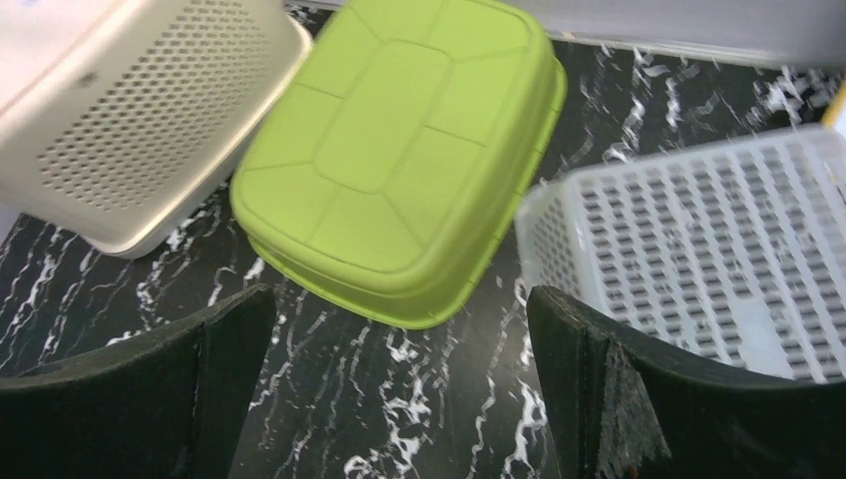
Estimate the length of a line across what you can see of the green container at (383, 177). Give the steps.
True size: about 26.1 cm
Edges: (292, 84), (516, 204)
Apparent size = sqrt((516 - 292)^2 + (204 - 84)^2) = 254 px
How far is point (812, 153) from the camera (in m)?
0.297
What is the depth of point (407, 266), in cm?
35.8
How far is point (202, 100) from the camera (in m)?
0.451
